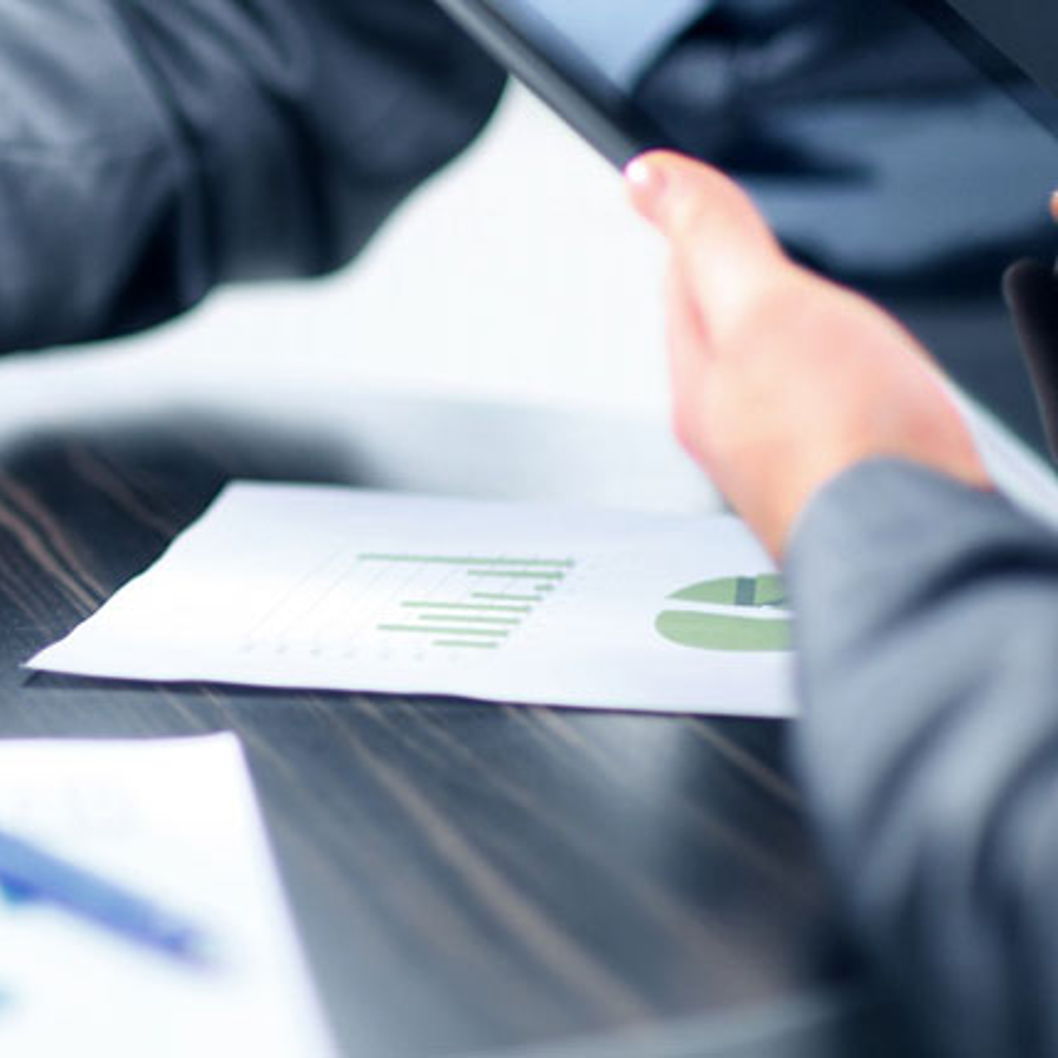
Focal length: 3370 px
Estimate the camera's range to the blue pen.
Its depth is about 72 cm.

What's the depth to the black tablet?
89 cm from the camera.

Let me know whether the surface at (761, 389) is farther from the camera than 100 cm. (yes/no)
no

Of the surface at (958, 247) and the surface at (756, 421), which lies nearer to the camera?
The surface at (756, 421) is in front.

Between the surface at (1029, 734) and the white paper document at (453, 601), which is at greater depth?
The white paper document at (453, 601), I'd say.

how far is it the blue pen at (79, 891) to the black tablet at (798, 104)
Approximately 31 cm.

